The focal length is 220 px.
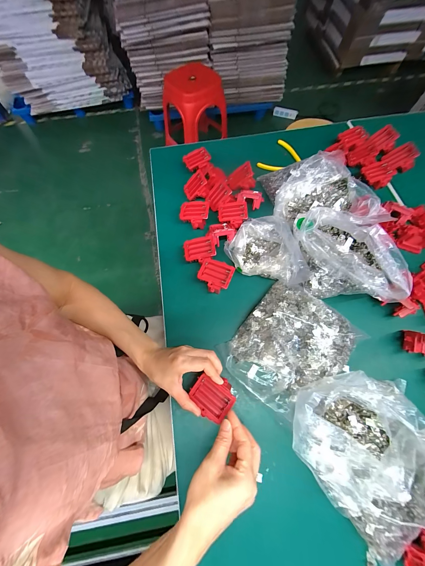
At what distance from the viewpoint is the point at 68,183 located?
5.093ft

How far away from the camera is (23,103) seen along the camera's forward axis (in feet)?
5.14

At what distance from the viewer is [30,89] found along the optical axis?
145.4 cm

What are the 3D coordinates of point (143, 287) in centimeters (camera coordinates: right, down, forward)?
(-41.7, 2.3, 129.7)

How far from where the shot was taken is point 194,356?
0.35 metres

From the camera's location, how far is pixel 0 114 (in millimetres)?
1673

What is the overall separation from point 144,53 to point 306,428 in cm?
200.3

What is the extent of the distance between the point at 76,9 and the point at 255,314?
6.917ft

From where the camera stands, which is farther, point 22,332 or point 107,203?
point 107,203

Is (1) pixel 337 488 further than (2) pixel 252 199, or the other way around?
(2) pixel 252 199

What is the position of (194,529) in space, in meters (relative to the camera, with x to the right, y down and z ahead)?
(-0.020, 0.261, 0.243)

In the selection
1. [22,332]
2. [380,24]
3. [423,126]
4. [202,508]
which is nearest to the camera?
[22,332]

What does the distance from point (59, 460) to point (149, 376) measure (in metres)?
0.16

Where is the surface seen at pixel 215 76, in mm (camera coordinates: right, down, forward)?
(18, -1244, 1234)

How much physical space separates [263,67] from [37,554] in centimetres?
220.4

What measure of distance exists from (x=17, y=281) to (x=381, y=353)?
1.935ft

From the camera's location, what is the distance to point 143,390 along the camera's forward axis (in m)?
0.42

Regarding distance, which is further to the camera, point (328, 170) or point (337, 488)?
point (328, 170)

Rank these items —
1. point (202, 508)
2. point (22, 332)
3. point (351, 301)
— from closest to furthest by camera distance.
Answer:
1. point (22, 332)
2. point (202, 508)
3. point (351, 301)

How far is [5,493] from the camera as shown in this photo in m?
0.16

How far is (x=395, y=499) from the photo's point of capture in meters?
0.30

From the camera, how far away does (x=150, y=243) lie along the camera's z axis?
135.0cm

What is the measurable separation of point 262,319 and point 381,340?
0.787 feet
